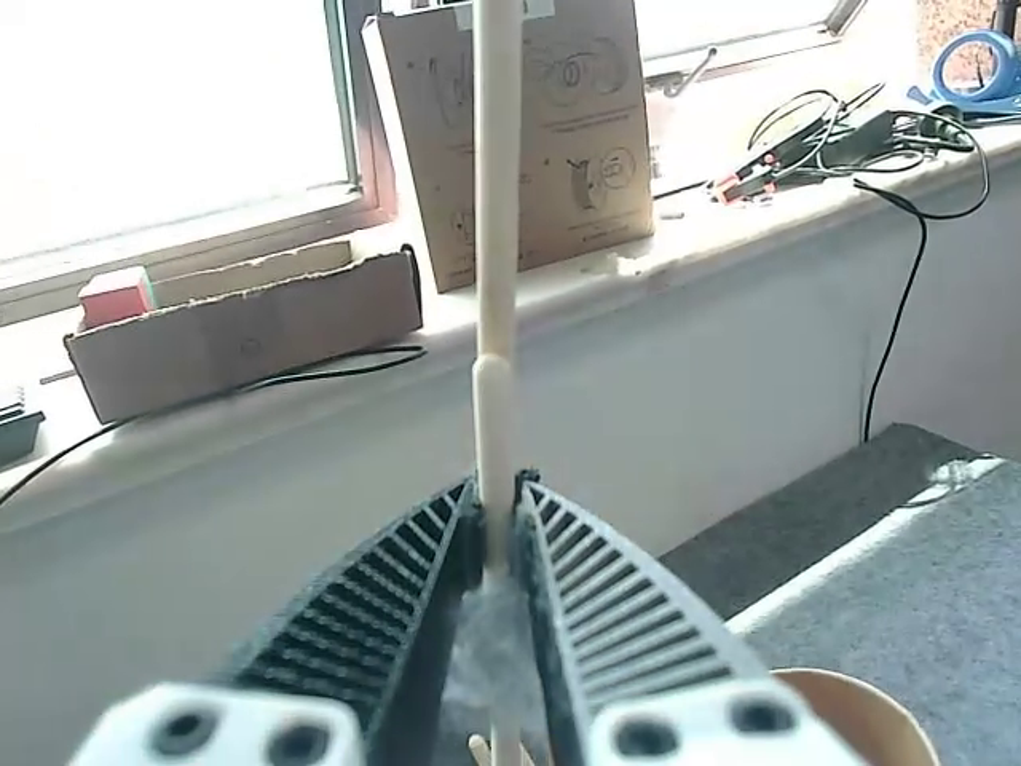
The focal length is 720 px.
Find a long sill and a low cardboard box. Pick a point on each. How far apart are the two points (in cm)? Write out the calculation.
Long sill: at (766, 198), depth: about 61.3 cm
Low cardboard box: at (241, 327), depth: about 38.5 cm
Difference across the image: about 38.2 cm
Depth difference = 61.3 - 38.5 = 22.8 cm
Total distance = sqrt(difference across the image^2 + depth difference^2) = sqrt(38.2^2 + 22.8^2) = 44.5 cm
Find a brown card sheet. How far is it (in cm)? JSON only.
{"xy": [543, 144], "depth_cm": 49.9}
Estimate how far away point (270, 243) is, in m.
0.721
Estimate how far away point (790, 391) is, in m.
0.652
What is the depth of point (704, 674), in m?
0.083
